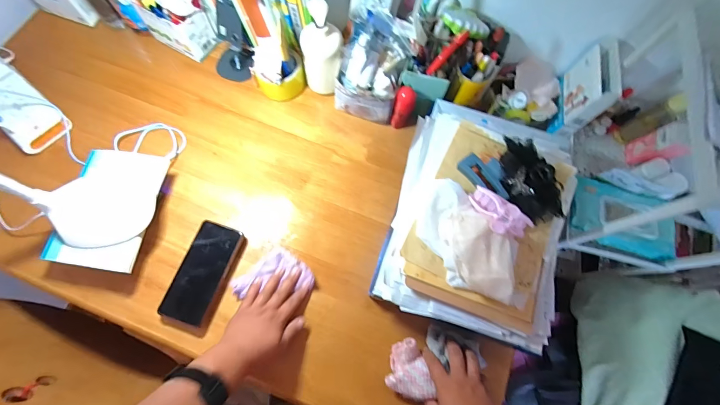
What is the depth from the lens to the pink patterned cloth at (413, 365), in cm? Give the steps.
Opposite edges: (410, 337), (410, 399)
Actual size parallel to the image plane ~ 9.6 cm
Apparent size = 399 - 337 = 62 px
Focal length ~ 330 px
Distance = focal length * actual size / apparent size = 330 * 9.6 / 62 = 51.1 cm
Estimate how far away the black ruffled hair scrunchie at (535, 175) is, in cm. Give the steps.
Opposite edges: (504, 136), (539, 222)
Actual size parallel to the image plane ~ 13.6 cm
Apparent size = sqrt((539 - 504)**2 + (222 - 136)**2) = 93 px
Distance = focal length * actual size / apparent size = 330 * 13.6 / 93 = 48.3 cm
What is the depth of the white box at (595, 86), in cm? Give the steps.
Opposite edges: (617, 40), (565, 124)
Actual size parallel to the image plane ~ 17.4 cm
Apparent size = sqrt((617 - 565)**2 + (124 - 40)**2) = 99 px
Distance = focal length * actual size / apparent size = 330 * 17.4 / 99 = 58.0 cm
